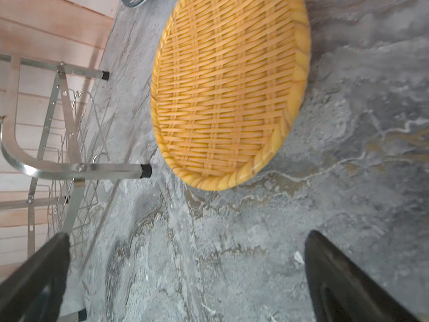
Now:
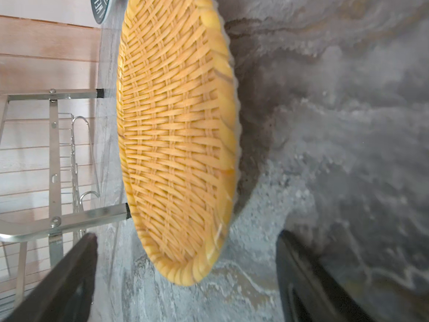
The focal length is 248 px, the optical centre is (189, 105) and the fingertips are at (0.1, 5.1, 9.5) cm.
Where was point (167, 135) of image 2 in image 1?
[211, 90]
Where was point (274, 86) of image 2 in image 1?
[323, 41]
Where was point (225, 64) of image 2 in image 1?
[304, 17]
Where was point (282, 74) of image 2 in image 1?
[329, 33]
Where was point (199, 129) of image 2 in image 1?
[257, 74]
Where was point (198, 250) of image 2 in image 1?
[255, 153]
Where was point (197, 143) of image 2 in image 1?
[254, 85]
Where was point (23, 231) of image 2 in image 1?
[51, 167]
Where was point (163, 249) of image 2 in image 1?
[206, 173]
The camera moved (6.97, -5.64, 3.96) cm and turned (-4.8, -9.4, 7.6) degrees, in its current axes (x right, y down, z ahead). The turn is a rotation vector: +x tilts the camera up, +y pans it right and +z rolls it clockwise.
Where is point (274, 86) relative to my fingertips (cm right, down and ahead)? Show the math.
In image 1: (323, 41)
Lens distortion: small
Without the rotation = (323, 41) rotated by (4.8, 9.4, -7.6) degrees = (373, -13)
Disparity in x = 373 - 274 = 99 px
Pixels from centre = 373 - 189 = 184 px
Depth = (focal length * move right - pixels from centre * move ahead) / disparity = (248 * 6.97 - 184 * 3.96) / 99 = (1728.56 - 728.64) / 99 = 999.92 / 99 = 10.1 cm
Right of the camera = (x - centre x) * depth / focal length = (274 - 189) * 10.1 / 248 = 3.5 cm
Down from the camera = (y - centre y) * depth / focal length = (86 - 105) * 10.1 / 248 = -0.8 cm
From the fingertips = (right, down, depth) - fingertips = (3.5, -0.8, 10.1) - (0.1, 5.1, 9.5) = (3.4, -5.9, 0.6) cm
Between the fingers? no
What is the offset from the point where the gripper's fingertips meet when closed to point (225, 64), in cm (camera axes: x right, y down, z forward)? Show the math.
In image 1: (304, 17)
Lens distortion: small
Without the rotation = (304, 17) rotated by (4.8, 9.4, -7.6) degrees = (347, -37)
Disparity in x = 347 - 225 = 122 px
Pixels from centre = 347 - 189 = 158 px
Depth = (focal length * move right - pixels from centre * move ahead) / disparity = (248 * 6.97 - 158 * 3.96) / 122 = (1728.56 - 625.68) / 122 = 1102.88 / 122 = 9.0 cm
Right of the camera = (x - centre x) * depth / focal length = (225 - 189) * 9.0 / 248 = 1.3 cm
Down from the camera = (y - centre y) * depth / focal length = (64 - 105) * 9.0 / 248 = -1.5 cm
From the fingertips = (right, down, depth) - fingertips = (1.3, -1.5, 9.0) - (0.1, 5.1, 9.5) = (1.2, -6.6, -0.5) cm
Between the fingers? no
